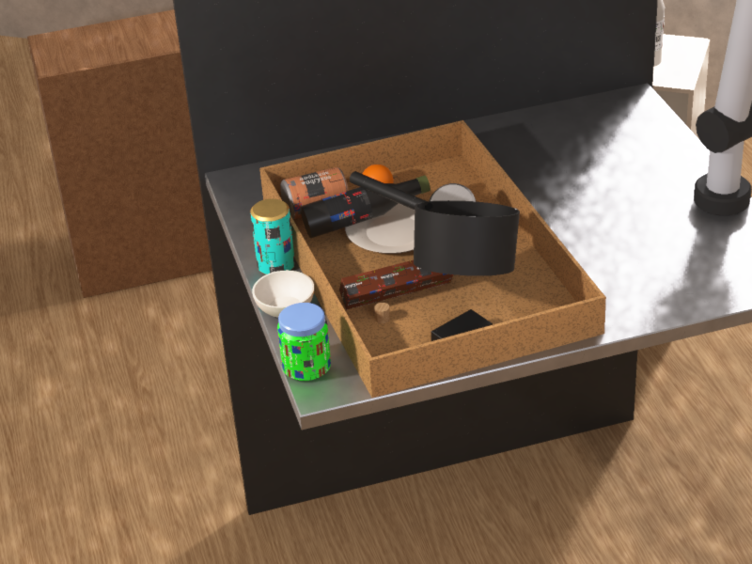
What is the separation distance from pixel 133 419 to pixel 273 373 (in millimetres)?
638

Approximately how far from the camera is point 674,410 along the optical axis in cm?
374.1

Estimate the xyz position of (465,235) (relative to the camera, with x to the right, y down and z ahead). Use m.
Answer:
(0.141, -0.073, 2.464)

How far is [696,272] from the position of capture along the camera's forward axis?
2657mm

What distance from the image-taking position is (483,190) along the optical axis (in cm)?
288.8

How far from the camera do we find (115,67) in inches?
152.32

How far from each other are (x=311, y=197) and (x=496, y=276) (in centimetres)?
37.5

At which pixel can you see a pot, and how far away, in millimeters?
[456,233], 2466 millimeters

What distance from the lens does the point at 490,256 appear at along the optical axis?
248.0 cm

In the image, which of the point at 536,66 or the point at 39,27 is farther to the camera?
the point at 39,27

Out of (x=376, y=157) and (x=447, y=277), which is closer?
(x=447, y=277)

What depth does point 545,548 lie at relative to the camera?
3407mm

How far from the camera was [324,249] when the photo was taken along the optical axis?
2765 millimetres

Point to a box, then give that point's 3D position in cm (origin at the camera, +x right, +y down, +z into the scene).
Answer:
[388,284], at (2.1, 0.4, 260.1)

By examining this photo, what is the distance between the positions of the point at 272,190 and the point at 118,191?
4.475 ft

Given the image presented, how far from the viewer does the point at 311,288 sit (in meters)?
2.63

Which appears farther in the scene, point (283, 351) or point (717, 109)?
point (717, 109)

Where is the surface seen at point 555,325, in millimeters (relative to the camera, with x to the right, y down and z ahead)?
(284, 69, 2490)

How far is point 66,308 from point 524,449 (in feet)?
4.38
